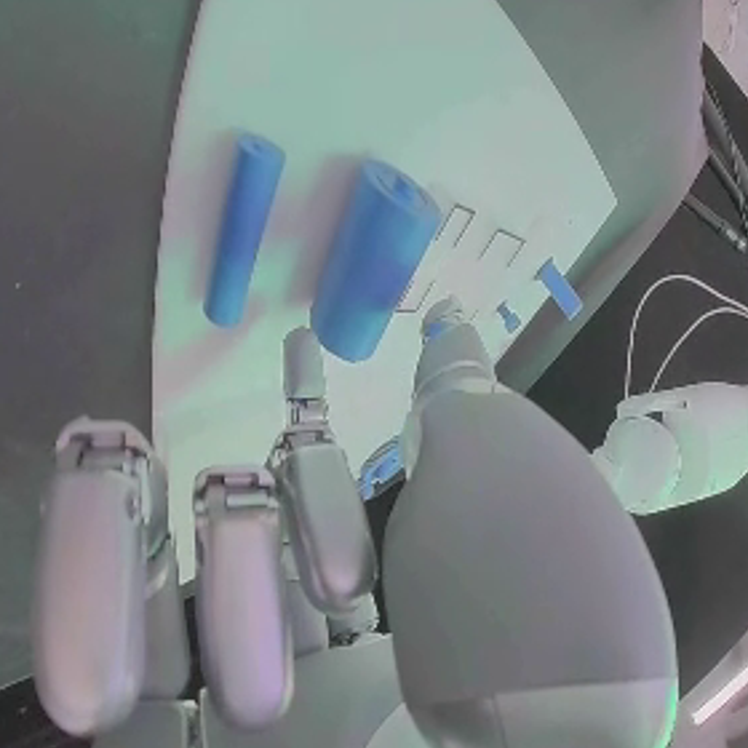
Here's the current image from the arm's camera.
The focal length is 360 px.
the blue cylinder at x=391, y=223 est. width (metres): 0.029
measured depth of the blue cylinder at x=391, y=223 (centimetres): 11.0
